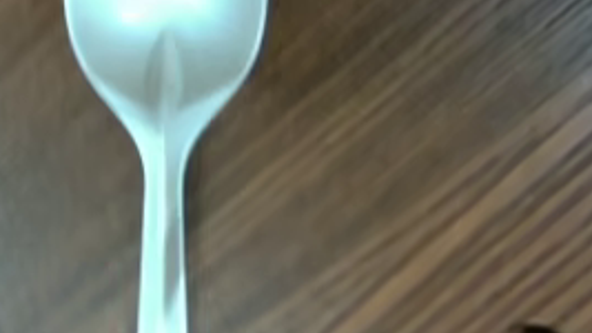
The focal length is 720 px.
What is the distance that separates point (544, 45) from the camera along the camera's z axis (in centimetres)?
14.4

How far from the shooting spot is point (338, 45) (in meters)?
0.14

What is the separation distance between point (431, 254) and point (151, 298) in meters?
0.06

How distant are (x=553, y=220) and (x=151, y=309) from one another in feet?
0.28

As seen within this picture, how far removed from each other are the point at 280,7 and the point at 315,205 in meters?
0.04

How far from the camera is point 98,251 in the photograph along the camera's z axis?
0.493ft

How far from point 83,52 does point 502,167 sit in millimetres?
85

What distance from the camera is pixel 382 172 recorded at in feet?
0.49

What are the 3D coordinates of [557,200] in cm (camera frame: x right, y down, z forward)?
(5.1, 0.6, 15.5)

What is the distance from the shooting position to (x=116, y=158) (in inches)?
5.66

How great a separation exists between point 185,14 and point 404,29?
42 mm

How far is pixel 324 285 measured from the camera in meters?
0.16

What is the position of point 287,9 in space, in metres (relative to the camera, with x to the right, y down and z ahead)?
(-0.002, -0.030, 0.137)

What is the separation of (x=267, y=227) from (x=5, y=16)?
6.8cm

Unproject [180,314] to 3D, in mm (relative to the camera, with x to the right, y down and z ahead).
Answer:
(-25, 31, 156)

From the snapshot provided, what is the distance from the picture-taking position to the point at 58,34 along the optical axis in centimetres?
13.5

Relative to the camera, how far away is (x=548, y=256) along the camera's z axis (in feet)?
0.52

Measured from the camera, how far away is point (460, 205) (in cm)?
15.4
